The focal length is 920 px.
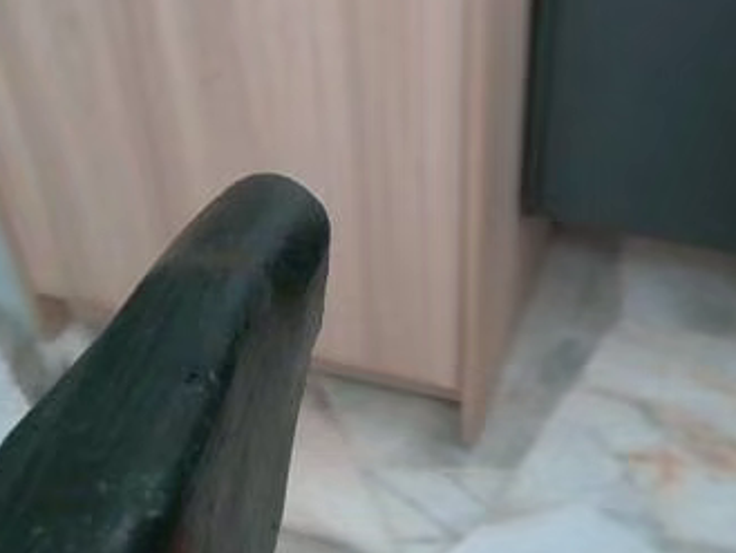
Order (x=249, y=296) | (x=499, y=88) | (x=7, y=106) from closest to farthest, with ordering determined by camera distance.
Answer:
(x=249, y=296)
(x=499, y=88)
(x=7, y=106)

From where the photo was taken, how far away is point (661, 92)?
849mm

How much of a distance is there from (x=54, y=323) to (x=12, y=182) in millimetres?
215

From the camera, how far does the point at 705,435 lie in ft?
3.354

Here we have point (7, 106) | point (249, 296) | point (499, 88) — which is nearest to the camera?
point (249, 296)

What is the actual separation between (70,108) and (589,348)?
2.163 feet

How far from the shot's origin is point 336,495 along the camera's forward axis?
0.996 m

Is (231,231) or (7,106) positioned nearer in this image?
(231,231)

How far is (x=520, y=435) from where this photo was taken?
1043 mm

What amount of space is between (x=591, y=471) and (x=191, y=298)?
984mm

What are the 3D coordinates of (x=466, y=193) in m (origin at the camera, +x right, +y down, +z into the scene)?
(0.089, -0.076, 0.821)

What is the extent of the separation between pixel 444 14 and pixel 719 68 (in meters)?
0.288

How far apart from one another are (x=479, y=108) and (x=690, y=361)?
0.522 metres

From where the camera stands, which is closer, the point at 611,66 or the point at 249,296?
the point at 249,296

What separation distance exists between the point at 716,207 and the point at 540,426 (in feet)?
1.067

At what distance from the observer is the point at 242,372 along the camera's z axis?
0.072 metres

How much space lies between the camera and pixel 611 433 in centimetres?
103.5

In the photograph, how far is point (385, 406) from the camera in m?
1.083

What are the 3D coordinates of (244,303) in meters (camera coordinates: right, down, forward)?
(-0.010, 0.002, 0.075)

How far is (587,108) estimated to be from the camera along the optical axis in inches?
34.96

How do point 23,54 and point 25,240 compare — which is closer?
point 23,54

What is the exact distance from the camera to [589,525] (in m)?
0.952

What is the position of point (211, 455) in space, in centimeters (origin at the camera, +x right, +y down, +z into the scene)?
(-1.1, 1.2, 6.7)
